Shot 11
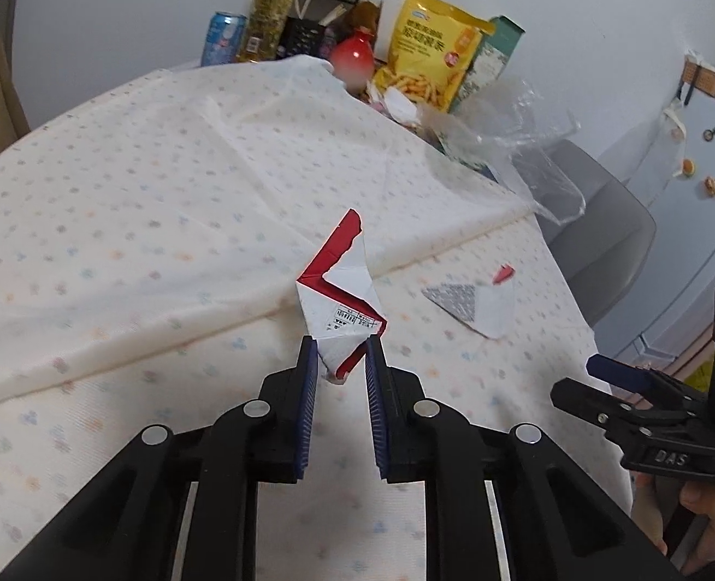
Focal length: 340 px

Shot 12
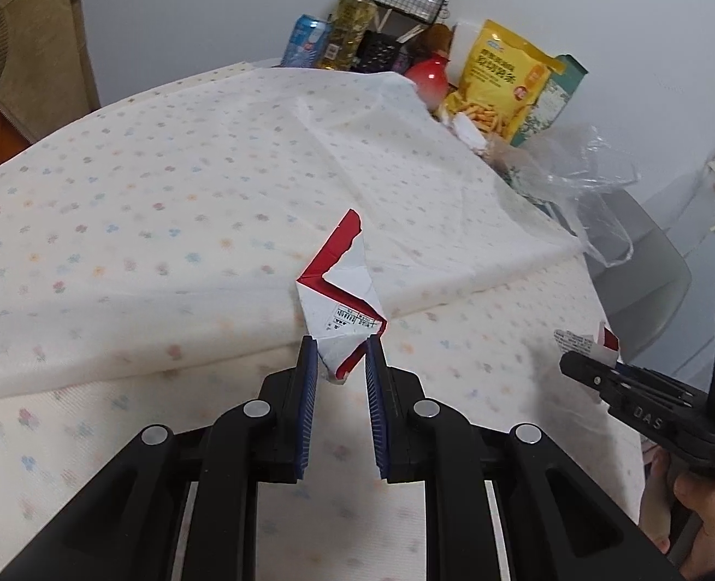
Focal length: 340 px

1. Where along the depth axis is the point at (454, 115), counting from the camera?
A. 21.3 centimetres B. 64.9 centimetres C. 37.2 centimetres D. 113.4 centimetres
B
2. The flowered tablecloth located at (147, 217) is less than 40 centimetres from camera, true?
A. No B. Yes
B
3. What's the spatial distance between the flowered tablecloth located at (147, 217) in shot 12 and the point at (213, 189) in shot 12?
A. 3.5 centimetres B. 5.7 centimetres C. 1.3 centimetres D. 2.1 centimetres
B
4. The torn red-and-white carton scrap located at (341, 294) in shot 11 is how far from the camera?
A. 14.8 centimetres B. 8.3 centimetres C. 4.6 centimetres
A
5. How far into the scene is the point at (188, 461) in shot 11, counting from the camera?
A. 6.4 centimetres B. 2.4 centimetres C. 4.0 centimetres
A
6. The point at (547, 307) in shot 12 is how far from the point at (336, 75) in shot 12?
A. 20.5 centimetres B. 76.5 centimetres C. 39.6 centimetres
C
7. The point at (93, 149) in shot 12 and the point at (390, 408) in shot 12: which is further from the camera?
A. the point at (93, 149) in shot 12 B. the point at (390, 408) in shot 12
A
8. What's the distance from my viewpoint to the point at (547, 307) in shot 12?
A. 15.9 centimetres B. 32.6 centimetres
B
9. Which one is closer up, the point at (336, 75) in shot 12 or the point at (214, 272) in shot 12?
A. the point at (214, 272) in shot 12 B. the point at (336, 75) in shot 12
A
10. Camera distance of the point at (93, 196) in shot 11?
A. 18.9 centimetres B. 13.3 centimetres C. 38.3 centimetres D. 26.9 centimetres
A
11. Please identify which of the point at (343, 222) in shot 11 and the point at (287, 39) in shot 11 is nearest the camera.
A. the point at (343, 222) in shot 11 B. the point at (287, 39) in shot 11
A
